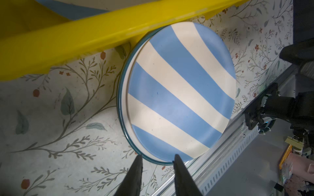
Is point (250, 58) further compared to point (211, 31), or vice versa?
point (250, 58)

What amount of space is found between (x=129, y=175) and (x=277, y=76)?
561mm

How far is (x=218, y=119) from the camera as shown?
0.210 meters

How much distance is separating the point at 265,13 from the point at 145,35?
15.55 inches

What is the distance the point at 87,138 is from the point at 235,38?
14.24 inches

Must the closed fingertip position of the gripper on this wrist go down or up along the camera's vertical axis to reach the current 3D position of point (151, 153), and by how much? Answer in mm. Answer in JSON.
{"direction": "down", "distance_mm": 25}

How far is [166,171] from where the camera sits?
0.221m

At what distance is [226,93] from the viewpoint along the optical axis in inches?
8.26

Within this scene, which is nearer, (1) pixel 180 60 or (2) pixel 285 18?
(1) pixel 180 60

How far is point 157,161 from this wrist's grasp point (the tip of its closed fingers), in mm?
79

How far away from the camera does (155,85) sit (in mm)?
155

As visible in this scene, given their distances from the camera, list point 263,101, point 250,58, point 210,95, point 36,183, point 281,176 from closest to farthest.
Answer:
point 36,183
point 210,95
point 250,58
point 263,101
point 281,176

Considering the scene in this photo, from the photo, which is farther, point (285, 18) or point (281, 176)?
point (281, 176)

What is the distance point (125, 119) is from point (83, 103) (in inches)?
2.40

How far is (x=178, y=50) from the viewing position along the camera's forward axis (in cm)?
16.0

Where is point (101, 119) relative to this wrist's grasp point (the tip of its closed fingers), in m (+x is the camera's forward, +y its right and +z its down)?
(0.063, -0.078, -0.023)

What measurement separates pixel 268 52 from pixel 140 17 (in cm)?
46.0

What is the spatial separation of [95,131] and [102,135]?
0.036 feet

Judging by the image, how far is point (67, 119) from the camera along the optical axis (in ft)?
0.455

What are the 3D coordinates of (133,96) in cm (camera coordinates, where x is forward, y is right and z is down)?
(14.0, -3.0, -0.2)

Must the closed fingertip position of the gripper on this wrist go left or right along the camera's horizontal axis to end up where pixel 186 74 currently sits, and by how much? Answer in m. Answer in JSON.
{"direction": "right", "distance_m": 0.047}

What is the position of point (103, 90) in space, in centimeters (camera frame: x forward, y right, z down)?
(15.4, -7.4, -1.0)

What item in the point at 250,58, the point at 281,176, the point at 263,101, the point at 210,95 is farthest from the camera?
the point at 281,176

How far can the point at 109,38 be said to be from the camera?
65mm

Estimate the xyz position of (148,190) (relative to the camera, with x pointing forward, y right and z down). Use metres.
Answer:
(0.207, -0.016, 0.162)

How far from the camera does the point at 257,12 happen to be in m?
0.294

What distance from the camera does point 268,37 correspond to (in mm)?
334
